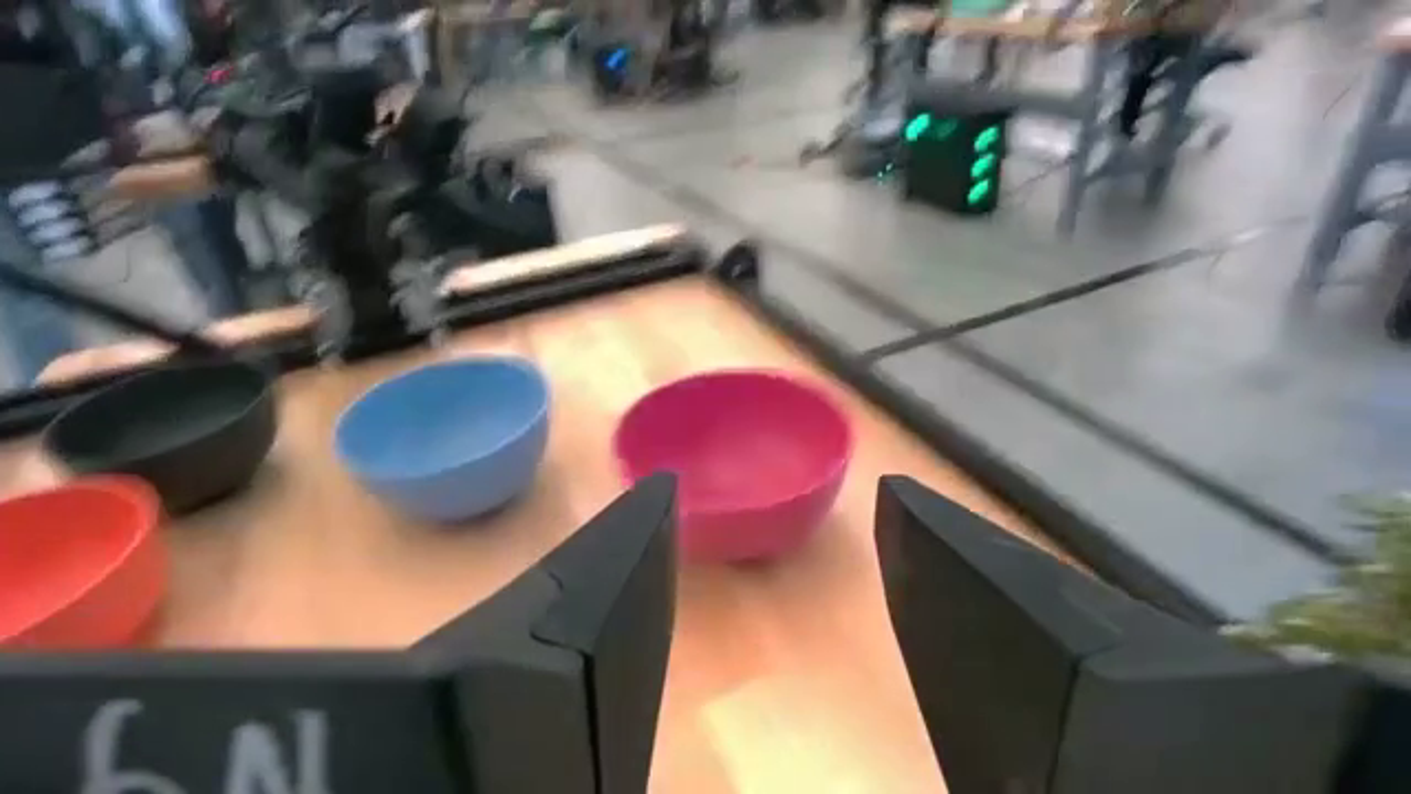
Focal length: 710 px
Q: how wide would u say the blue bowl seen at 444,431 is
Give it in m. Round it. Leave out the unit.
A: 0.14
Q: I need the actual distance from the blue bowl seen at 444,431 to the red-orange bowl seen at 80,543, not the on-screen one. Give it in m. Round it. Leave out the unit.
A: 0.23
